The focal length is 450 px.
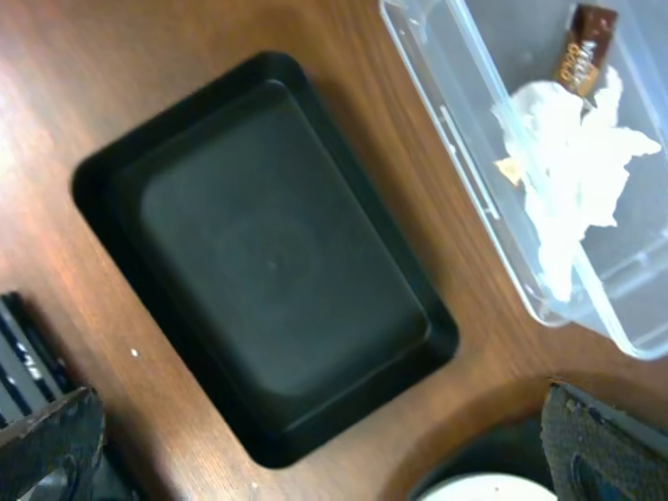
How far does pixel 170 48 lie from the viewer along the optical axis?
0.343m

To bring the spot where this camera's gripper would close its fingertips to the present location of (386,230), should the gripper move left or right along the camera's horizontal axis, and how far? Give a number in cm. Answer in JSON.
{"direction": "right", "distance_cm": 4.5}

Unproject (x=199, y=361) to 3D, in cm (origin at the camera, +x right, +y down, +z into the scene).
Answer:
(-10.7, 8.8, 35.8)

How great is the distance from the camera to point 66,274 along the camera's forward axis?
0.345 metres

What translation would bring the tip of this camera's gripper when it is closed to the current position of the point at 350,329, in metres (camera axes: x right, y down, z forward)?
(0.016, 0.031, 0.282)

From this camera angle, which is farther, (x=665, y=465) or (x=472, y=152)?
(x=472, y=152)

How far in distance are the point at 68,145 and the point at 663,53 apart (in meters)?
0.489

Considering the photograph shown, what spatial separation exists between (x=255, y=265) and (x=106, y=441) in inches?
7.30

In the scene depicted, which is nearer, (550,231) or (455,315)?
(550,231)

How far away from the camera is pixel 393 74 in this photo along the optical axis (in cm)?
36.8

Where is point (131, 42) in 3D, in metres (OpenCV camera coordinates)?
(-0.154, -0.158, 0.339)

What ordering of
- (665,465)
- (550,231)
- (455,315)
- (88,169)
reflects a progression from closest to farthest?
(665,465)
(88,169)
(550,231)
(455,315)

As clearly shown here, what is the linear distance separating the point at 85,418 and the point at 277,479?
333 mm

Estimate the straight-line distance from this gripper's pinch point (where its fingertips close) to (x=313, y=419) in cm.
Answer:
30.0

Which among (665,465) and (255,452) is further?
(255,452)

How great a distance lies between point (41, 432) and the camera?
0.242ft

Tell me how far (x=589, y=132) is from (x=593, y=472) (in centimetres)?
34.7

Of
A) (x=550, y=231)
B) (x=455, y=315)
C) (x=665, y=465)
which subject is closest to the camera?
(x=665, y=465)

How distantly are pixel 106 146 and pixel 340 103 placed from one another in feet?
0.593

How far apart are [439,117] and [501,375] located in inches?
9.00

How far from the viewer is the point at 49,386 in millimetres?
336

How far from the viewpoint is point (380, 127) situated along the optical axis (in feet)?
1.212

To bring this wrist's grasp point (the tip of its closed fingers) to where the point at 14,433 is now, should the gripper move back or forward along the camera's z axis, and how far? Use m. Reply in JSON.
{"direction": "back", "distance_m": 0.024}

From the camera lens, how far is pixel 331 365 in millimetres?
377

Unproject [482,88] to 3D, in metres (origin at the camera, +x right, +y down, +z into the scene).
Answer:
(0.106, -0.116, 0.325)

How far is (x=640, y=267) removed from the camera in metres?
0.399

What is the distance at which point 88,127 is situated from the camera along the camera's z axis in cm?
33.9
